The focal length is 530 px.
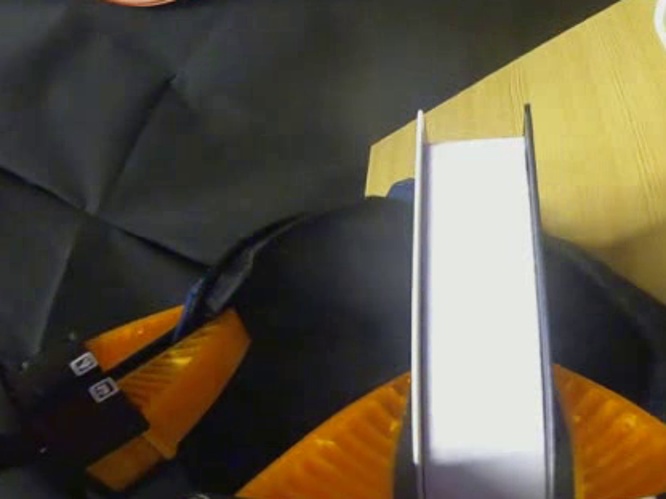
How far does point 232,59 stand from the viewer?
23.05 inches

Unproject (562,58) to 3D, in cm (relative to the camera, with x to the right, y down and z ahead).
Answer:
(27.2, -25.9, 53.2)

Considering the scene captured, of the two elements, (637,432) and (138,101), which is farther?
(138,101)

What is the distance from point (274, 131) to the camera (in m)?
0.678

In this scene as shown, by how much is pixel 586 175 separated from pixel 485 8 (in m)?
0.246

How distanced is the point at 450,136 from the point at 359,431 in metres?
0.599

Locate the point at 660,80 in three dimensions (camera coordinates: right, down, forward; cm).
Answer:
(32.8, -18.7, 41.4)

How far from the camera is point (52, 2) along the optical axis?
50.9 centimetres

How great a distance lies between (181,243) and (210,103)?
25.2cm

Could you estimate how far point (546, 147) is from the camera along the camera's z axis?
1.728ft

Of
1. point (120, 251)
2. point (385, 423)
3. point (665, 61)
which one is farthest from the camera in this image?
point (120, 251)

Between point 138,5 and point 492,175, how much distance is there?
0.552m

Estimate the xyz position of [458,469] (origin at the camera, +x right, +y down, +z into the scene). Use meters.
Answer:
(0.026, 0.062, 0.113)

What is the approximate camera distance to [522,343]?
12.5cm

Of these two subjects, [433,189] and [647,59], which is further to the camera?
[647,59]

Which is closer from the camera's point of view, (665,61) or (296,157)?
(665,61)

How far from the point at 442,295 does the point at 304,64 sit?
541mm

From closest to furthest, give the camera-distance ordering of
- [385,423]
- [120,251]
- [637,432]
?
[637,432], [385,423], [120,251]

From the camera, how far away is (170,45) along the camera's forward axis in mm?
579

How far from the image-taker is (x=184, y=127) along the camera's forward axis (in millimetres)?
662

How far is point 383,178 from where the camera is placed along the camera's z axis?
734 mm

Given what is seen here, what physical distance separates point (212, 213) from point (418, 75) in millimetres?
370

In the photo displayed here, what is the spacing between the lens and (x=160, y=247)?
758 mm
